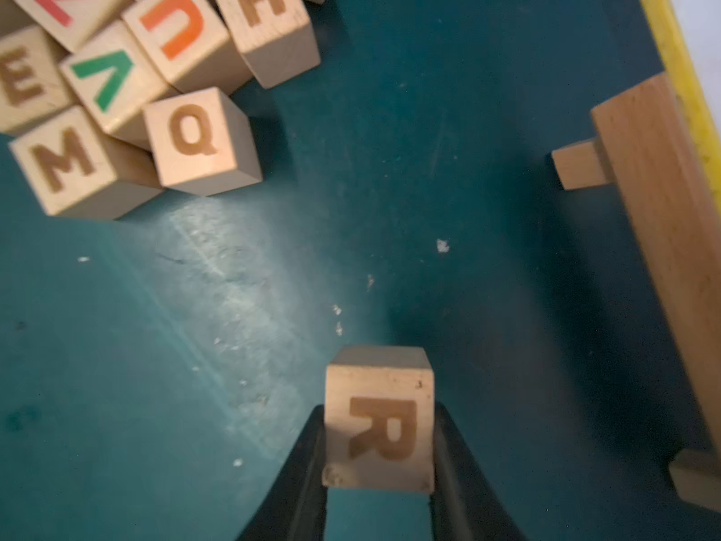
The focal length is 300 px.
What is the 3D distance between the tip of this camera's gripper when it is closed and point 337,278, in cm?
7.1

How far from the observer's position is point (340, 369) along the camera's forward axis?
8.4 cm

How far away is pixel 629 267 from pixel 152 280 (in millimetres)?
237

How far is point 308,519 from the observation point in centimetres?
7.2

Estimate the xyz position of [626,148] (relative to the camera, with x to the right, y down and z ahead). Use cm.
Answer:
(8.9, -3.8, 9.8)

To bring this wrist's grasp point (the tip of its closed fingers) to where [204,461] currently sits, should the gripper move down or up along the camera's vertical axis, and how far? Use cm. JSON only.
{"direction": "down", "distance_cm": 3.9}

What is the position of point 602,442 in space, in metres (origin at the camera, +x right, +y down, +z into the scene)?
(0.124, 0.082, 0.153)

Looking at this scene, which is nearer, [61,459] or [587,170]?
[587,170]

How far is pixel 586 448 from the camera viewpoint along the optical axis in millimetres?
154

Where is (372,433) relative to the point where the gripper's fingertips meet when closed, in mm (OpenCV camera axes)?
(0, -8, -15)

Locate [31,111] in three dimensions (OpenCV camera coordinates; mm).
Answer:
(-126, -57, 118)

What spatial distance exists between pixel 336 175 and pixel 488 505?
0.13m

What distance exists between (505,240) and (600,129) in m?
0.06

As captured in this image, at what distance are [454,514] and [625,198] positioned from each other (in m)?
0.11

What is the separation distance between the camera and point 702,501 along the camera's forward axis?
142 millimetres

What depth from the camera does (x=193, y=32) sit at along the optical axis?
0.12m

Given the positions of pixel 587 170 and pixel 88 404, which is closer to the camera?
pixel 587 170

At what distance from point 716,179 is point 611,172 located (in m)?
0.03

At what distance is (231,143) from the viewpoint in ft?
0.39

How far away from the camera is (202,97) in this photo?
11.8cm

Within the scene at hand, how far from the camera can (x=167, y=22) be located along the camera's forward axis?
116 millimetres

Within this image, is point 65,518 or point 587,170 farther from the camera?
point 65,518

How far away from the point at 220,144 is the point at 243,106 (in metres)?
0.04

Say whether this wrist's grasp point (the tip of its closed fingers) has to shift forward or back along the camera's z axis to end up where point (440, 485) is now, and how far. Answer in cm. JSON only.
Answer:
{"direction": "back", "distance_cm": 1.8}

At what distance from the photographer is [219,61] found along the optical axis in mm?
123
